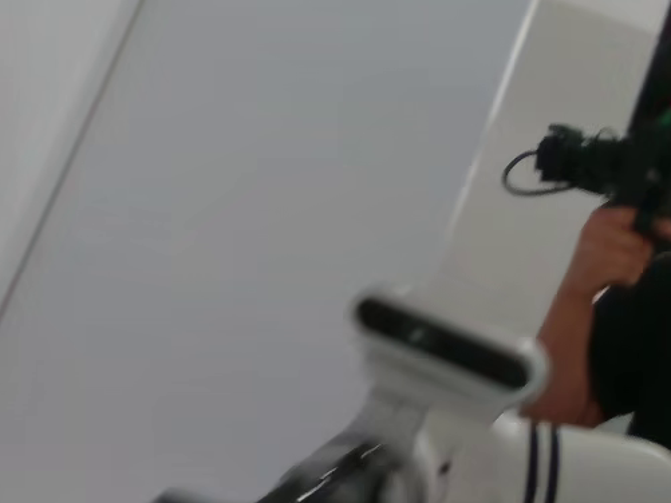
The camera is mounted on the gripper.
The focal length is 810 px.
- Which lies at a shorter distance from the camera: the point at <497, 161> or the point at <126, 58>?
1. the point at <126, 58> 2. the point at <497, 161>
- 1. the point at <126, 58>
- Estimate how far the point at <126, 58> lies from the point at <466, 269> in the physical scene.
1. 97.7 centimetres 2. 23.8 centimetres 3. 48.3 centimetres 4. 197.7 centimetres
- 1. 97.7 centimetres
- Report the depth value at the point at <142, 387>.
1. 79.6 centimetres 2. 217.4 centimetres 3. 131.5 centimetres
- 1. 79.6 centimetres
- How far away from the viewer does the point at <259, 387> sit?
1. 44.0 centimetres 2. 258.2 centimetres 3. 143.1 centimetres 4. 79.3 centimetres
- 4. 79.3 centimetres
